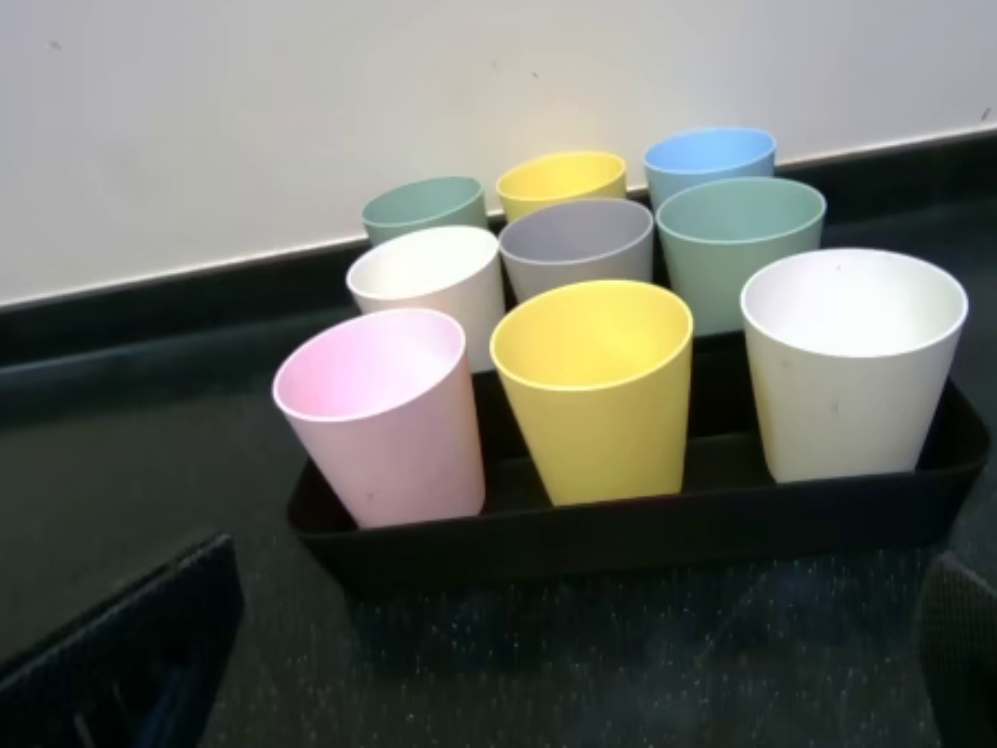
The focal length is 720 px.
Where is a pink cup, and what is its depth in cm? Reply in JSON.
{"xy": [371, 387], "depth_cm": 30.0}
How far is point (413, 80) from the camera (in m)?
0.433
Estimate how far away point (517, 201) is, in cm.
38.4
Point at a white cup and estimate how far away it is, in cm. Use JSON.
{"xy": [852, 310], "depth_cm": 28.4}
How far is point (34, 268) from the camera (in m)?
0.483
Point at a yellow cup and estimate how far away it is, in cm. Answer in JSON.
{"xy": [592, 343], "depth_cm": 30.1}
